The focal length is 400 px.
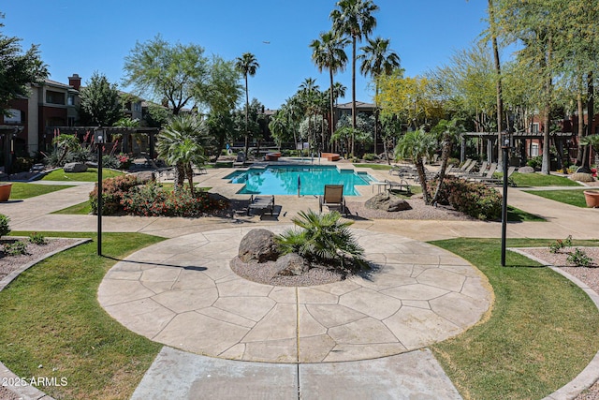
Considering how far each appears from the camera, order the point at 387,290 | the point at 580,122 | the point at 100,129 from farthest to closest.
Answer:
the point at 580,122, the point at 100,129, the point at 387,290

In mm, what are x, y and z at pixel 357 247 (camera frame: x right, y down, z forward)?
(1243, 1031, 8656)

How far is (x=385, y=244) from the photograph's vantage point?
10.3 meters

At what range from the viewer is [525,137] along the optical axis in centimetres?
3028

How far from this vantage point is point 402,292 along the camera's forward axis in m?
7.07

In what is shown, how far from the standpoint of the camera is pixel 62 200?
55.5ft

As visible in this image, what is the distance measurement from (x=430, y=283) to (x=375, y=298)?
1.39 m

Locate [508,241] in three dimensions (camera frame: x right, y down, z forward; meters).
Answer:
(5.73, 1.13, 10.98)

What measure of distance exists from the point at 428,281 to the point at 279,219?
6899 mm

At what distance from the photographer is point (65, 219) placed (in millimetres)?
13133

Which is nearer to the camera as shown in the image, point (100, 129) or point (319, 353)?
point (319, 353)

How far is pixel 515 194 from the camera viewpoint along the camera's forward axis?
20094 mm

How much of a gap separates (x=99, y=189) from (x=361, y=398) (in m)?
7.21

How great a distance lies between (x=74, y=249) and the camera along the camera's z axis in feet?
30.7

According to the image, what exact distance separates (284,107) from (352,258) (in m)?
54.9

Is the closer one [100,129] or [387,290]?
[387,290]

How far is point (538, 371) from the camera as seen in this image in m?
4.63

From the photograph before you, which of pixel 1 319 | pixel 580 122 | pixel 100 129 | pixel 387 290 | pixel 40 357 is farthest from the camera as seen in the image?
pixel 580 122

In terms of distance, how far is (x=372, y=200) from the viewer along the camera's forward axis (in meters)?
15.8

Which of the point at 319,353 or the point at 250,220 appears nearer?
the point at 319,353

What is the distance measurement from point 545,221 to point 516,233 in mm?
2697

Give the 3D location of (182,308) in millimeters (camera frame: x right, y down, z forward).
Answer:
(-1861, 1720, 6352)

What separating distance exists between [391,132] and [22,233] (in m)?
44.0
